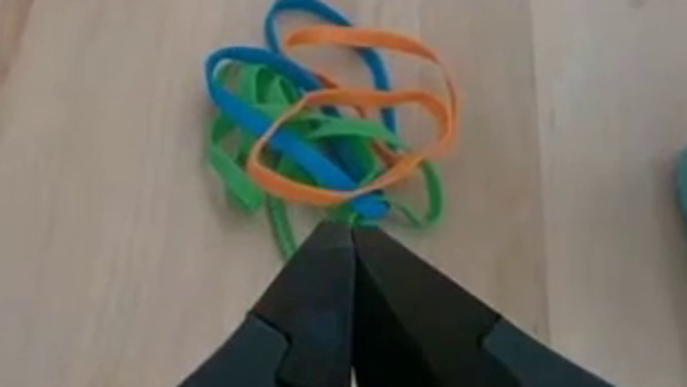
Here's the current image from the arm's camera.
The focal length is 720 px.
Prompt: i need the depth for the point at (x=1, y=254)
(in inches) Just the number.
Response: 7.9

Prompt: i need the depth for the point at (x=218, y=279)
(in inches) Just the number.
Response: 8.6

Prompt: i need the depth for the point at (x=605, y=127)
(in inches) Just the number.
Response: 11.1

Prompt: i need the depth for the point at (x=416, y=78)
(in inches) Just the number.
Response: 10.5

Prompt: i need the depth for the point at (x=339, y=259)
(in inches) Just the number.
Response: 3.7

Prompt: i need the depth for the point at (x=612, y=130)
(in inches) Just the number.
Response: 11.1

